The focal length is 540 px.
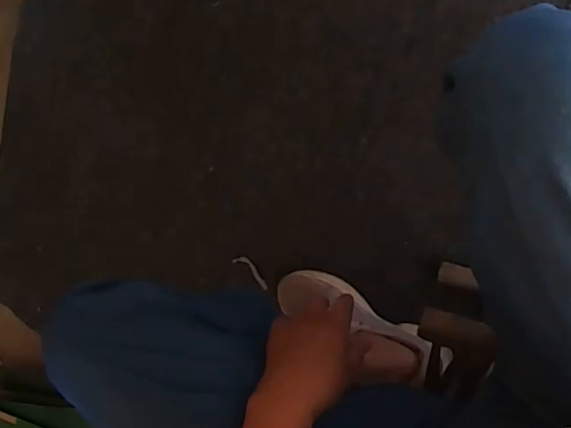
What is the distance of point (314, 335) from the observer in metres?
0.46

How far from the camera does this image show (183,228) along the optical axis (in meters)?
0.80

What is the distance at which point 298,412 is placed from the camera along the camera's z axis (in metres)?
0.40

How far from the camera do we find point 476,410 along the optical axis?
450mm
